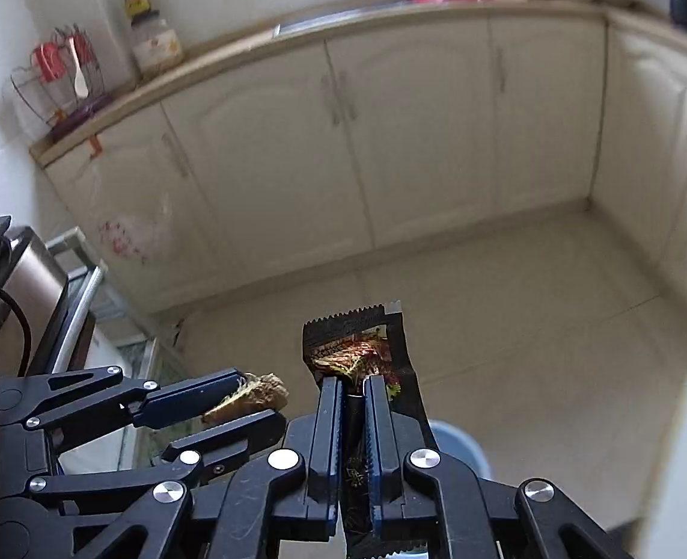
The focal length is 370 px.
the surface at 482,47 range from camera (meters) ... 0.747
nearest pick (the surface at 106,87, the surface at 126,330) ... surface at 126,330
the surface at 509,430 vs the surface at 459,336 nearer ... surface at 509,430
the surface at 241,233/the surface at 358,86 closer to camera ... surface at 358,86
spatial distance the surface at 459,336 to the surface at 358,86 (meters) ... 0.695
